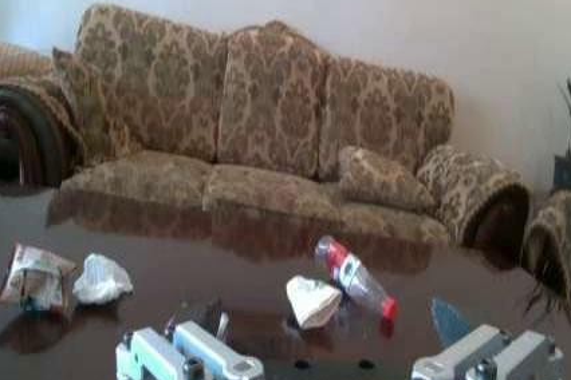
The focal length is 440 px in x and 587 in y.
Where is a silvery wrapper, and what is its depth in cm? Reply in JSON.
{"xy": [36, 280], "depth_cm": 71.5}
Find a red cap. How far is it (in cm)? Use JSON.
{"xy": [388, 308], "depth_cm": 95.2}
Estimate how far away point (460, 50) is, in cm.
274.5
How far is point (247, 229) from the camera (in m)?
1.295
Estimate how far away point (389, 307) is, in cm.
95.5
